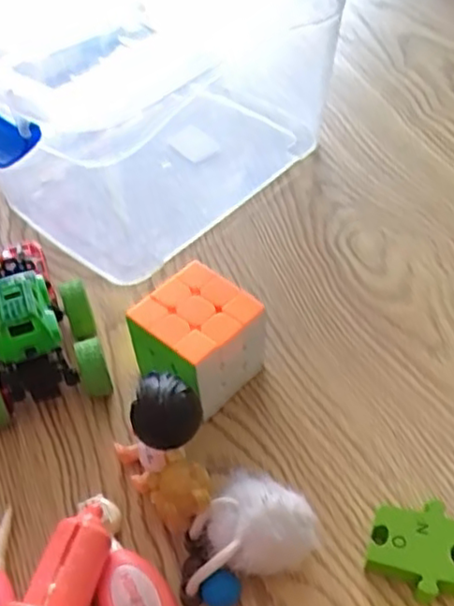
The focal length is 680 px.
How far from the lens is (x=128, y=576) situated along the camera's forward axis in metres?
0.317

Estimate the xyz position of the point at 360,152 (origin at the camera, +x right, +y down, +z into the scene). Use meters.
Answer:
(0.108, -0.122, 0.562)

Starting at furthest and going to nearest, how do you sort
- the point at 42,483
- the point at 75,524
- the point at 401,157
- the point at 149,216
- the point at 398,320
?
the point at 401,157 > the point at 149,216 > the point at 398,320 > the point at 42,483 > the point at 75,524

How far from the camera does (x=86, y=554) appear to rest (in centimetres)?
31.2

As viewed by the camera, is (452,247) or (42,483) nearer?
(42,483)

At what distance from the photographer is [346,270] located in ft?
1.508

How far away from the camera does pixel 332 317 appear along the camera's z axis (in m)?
0.437

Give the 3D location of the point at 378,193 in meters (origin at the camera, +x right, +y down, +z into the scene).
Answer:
(0.114, -0.082, 0.520)

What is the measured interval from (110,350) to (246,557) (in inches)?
7.25

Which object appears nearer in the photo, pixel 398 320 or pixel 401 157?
pixel 398 320

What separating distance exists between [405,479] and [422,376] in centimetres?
6.8

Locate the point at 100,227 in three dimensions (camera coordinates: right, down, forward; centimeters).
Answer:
(-9.2, -5.5, 49.1)

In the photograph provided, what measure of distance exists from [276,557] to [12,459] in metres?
0.163

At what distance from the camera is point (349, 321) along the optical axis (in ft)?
1.414

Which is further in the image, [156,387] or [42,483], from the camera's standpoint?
[42,483]

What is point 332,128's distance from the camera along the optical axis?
590mm

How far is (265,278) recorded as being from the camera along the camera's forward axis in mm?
468

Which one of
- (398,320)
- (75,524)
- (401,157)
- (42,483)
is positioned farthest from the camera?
(401,157)

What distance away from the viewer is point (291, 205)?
51.4cm

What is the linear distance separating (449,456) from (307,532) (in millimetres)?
102

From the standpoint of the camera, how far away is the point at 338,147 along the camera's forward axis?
56.9 centimetres

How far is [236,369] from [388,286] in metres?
0.130

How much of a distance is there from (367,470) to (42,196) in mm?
317
